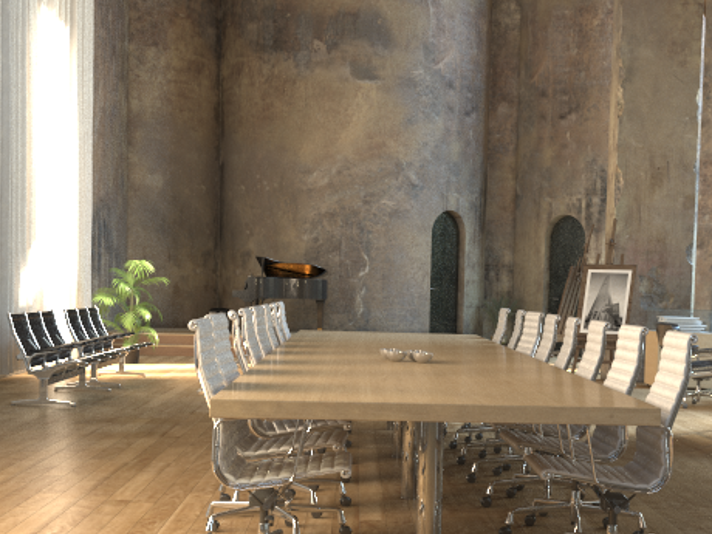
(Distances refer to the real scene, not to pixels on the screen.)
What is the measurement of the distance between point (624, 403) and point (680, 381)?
1.19 ft

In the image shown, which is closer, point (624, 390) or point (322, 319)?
point (624, 390)

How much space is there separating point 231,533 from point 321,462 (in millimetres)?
1167

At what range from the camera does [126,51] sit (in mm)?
24448

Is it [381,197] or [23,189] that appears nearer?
[23,189]

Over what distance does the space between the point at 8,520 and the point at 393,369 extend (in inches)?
77.8

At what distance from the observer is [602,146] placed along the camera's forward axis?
2470 centimetres

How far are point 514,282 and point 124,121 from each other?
7734 millimetres

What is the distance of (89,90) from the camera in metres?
20.4

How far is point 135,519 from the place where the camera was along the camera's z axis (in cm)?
674

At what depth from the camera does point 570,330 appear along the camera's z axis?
8101mm

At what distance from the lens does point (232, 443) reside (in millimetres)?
5549

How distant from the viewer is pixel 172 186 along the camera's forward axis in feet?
82.5

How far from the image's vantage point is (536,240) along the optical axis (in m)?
25.6

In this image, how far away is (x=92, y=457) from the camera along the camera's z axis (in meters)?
9.11

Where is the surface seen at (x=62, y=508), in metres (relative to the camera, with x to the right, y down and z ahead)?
(-1.48, 1.23, 7.04)

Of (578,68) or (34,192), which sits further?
(578,68)

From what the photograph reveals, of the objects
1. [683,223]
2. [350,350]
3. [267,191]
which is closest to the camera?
[350,350]

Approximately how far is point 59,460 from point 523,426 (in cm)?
336

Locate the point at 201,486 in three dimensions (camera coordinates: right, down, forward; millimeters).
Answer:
(-874, 1260, 7852)

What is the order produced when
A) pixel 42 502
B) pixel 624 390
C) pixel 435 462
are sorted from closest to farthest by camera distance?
pixel 435 462 < pixel 624 390 < pixel 42 502

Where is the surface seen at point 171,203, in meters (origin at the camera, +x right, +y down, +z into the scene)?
(-3.25, -1.09, 25.13)

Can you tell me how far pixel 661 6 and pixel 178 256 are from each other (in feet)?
35.2
